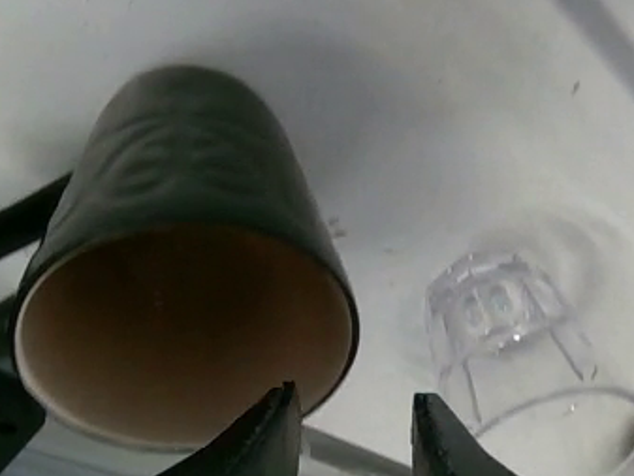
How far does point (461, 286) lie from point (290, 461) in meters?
0.141

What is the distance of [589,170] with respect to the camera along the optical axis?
0.775 feet

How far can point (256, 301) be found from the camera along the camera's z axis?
19.0 cm

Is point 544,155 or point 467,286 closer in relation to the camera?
point 544,155

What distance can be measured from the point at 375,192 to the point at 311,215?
3.02 inches

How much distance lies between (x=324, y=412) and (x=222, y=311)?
0.118 meters

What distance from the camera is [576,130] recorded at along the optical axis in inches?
8.91

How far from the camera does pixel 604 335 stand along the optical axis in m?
0.290

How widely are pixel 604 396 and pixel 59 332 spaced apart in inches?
9.60

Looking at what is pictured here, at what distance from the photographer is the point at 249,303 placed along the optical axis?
0.192 meters

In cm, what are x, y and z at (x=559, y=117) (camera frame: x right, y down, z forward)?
(7.4, -3.6, 22.3)

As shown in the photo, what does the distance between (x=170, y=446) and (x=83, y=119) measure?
9.1 cm

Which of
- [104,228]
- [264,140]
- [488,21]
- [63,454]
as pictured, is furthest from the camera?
[63,454]

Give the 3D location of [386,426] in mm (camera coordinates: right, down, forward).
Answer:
(30, 81, 308)

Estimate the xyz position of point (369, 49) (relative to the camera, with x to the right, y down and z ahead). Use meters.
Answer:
(0.015, -0.050, 0.203)

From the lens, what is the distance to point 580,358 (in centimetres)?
29.4

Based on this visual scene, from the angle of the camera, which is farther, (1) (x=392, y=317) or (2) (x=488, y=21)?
(1) (x=392, y=317)

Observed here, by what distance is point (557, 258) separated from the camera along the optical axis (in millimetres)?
261

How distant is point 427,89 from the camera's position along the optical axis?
212mm

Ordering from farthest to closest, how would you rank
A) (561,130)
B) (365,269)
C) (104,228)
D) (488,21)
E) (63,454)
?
1. (63,454)
2. (365,269)
3. (561,130)
4. (488,21)
5. (104,228)

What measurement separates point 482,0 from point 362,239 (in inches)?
3.26

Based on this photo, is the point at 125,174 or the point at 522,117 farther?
the point at 522,117

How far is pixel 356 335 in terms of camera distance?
0.154 m
